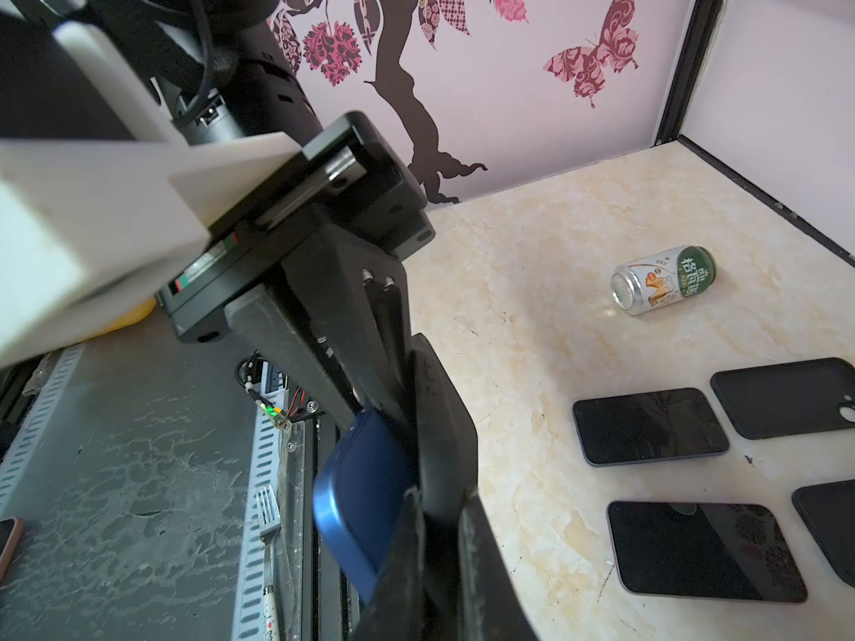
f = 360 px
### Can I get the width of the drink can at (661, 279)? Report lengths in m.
Looks like 0.063 m.

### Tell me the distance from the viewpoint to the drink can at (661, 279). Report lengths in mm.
About 452 mm from the camera.

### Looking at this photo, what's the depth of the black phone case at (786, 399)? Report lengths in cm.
The depth is 39.6 cm.

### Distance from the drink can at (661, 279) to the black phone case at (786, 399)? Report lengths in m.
About 0.174 m apart.

